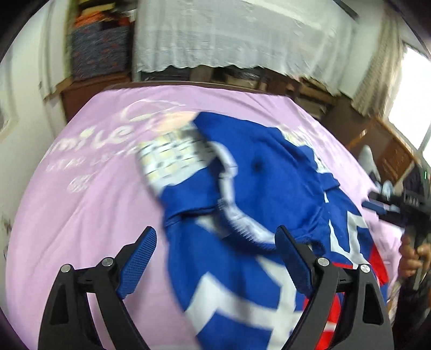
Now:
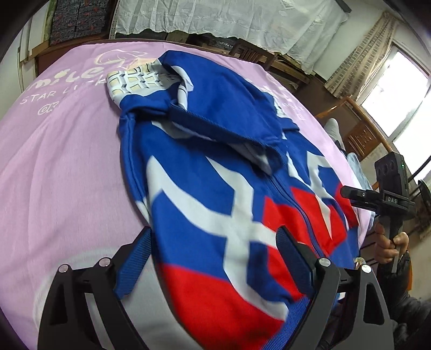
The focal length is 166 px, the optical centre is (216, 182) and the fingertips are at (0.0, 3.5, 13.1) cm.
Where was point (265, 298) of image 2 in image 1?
out of view
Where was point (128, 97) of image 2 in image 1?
[168, 191]
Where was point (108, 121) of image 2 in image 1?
[149, 214]
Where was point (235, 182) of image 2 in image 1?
[282, 276]
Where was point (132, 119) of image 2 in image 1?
[177, 223]
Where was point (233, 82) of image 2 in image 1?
[273, 147]
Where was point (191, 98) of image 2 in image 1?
[237, 183]
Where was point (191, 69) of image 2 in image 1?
[231, 141]
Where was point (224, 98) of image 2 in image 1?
[268, 176]
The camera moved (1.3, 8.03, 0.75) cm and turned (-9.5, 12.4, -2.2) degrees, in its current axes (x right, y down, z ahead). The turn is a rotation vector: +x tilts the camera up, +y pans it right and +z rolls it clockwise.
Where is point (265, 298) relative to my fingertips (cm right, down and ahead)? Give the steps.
In image 1: out of view, so can't triangulate
Depth ≈ 10.3 cm
Right of the camera ≈ 3.8 cm
Down from the camera ≈ 9.1 cm
Offset = (right, down, depth) - fingertips = (3.8, 9.1, 10.3) - (0.0, 3.5, 13.1) = (3.8, 5.6, -2.8) cm
Would closing now pinch that exact spot? no
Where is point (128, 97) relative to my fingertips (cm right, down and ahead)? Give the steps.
In image 1: (168, 191)
Lens distortion: too large to triangulate
Depth ≈ 16.5 cm
Right of the camera ≈ -10.9 cm
Down from the camera ≈ -10.7 cm
Offset = (right, down, depth) - fingertips = (-10.9, -10.7, 16.5) - (0.0, 3.5, 13.1) = (-10.9, -14.2, 3.4) cm
Would closing now pinch that exact spot? no
